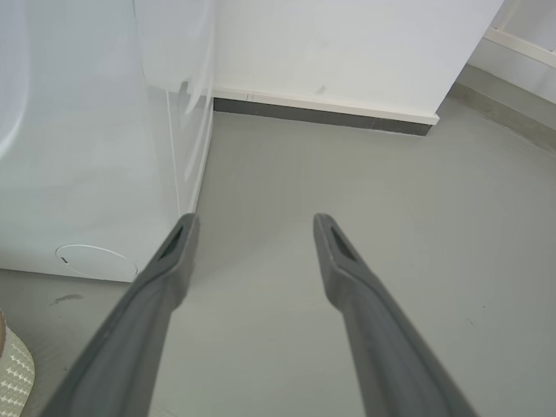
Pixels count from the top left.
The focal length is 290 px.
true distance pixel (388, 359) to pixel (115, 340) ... 2.4in
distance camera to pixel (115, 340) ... 2.4in
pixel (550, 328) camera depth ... 22.9in
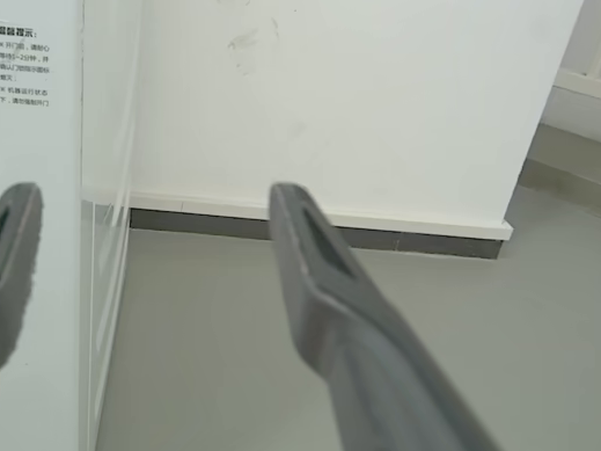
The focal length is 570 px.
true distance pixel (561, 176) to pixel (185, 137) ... 36.0in
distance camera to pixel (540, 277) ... 46.0in
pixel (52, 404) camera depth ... 17.5in
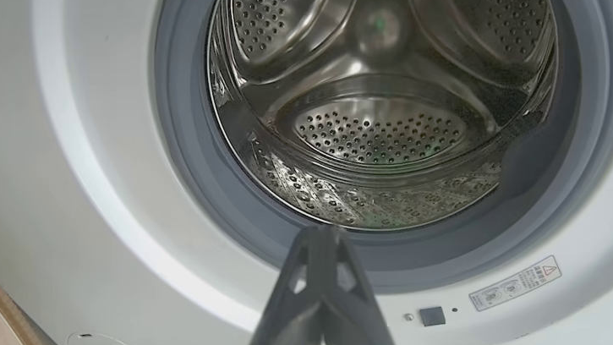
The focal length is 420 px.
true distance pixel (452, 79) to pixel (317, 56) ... 8.6in
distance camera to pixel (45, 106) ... 13.6in
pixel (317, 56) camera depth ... 27.3in
